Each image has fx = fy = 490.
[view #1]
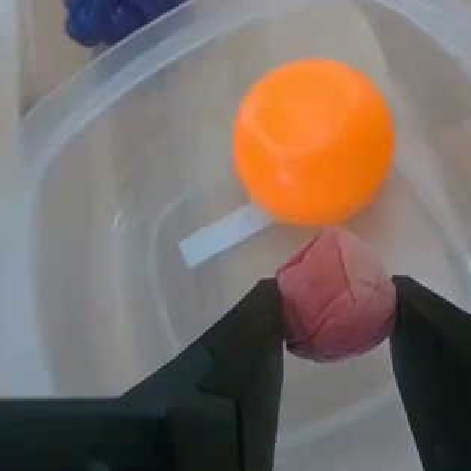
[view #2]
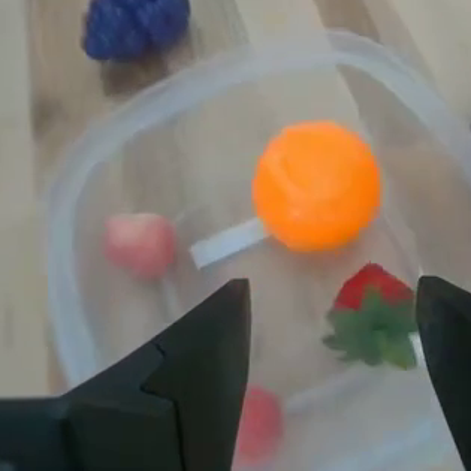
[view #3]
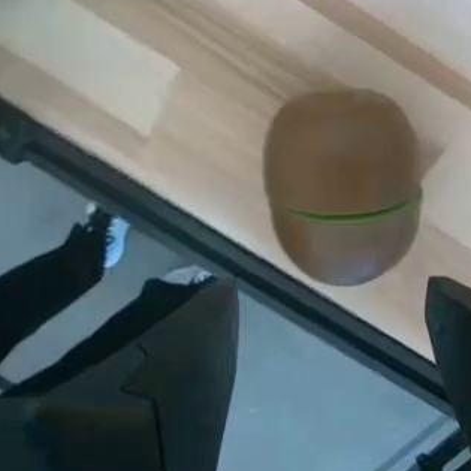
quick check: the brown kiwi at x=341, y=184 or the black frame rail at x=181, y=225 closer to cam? The brown kiwi
